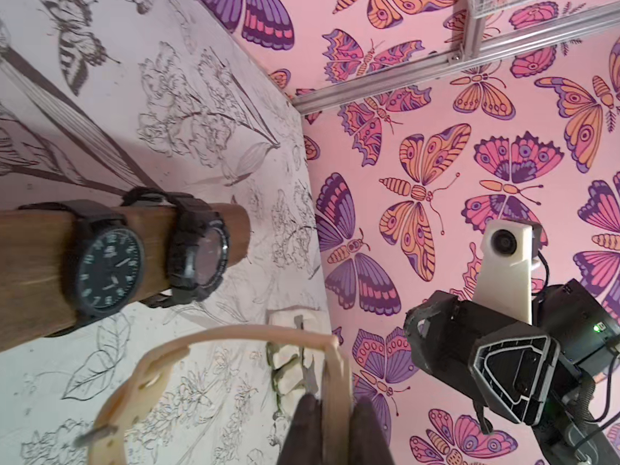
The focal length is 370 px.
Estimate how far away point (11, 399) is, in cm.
20.2
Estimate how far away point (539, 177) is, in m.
0.750
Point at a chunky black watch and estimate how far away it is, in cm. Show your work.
Pixel: (102, 273)
Edge pixels: (75, 200), (101, 318)
Size in pixels = √((101 - 75)² + (318 - 200)²) = 121 px
Physical size ≈ 5.2 cm
Depth = focal length × physical size / size in pixels = 370 × 5.2 / 121 = 15.9 cm
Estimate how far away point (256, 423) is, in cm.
43.8
